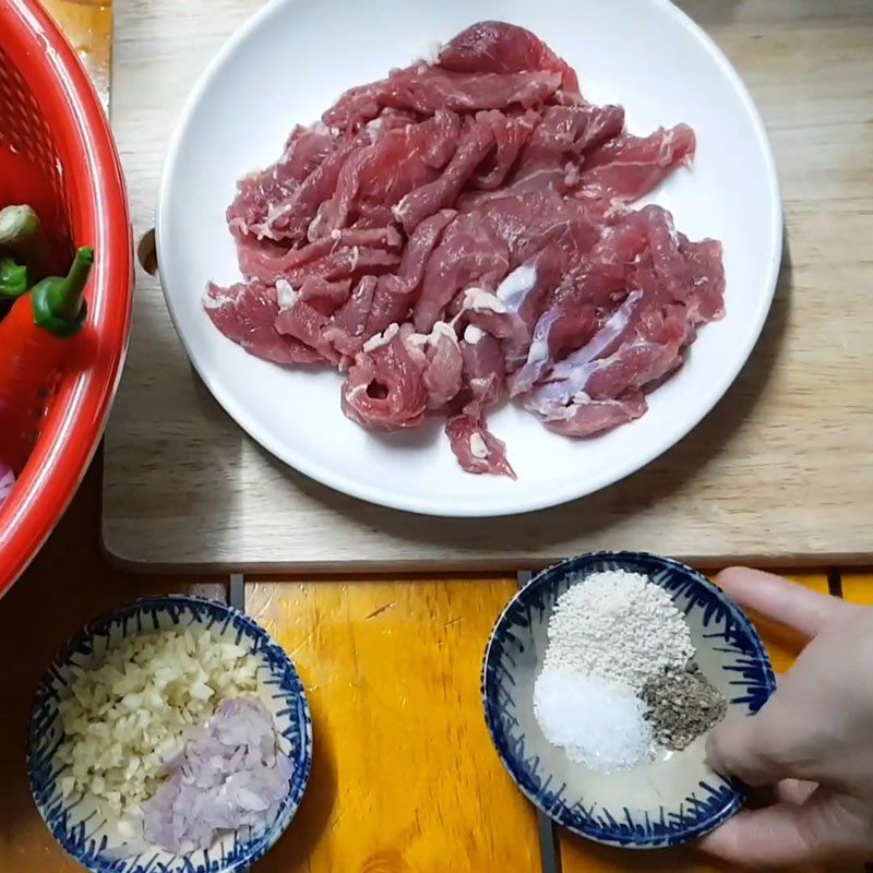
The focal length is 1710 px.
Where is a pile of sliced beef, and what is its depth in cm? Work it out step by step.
Pixel: (471, 249)
Opposite edges: (231, 231), (720, 266)
Apparent size = sqrt((720 - 231)^2 + (266 - 231)^2) = 490 px
Physical size ≈ 17.2 cm
Distance from the camera = focal length * physical size / apparent size = 1710 * 17.2 / 490 = 60.0 cm
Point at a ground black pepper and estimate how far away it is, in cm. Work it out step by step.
Pixel: (682, 705)
Opposite edges: (659, 744), (702, 673)
Apparent size = sqrt((702 - 659)^2 + (744 - 673)^2) = 83 px
Physical size ≈ 2.8 cm
Distance from the camera = focal length * physical size / apparent size = 1710 * 2.8 / 83 = 57.7 cm
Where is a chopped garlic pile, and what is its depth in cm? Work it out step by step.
Pixel: (143, 710)
Opposite edges: (62, 787), (226, 641)
Apparent size = sqrt((226 - 62)^2 + (787 - 641)^2) = 220 px
Physical size ≈ 7.3 cm
Distance from the camera = focal length * physical size / apparent size = 1710 * 7.3 / 220 = 56.7 cm
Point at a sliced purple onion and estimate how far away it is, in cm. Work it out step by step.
Pixel: (219, 780)
Opposite edges: (160, 846), (273, 721)
Apparent size = sqrt((273 - 160)^2 + (846 - 721)^2) = 169 px
Physical size ≈ 5.5 cm
Distance from the camera = focal length * physical size / apparent size = 1710 * 5.5 / 169 = 55.7 cm
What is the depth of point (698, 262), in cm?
60.3
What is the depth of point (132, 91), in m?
0.625
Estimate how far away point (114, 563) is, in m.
0.591
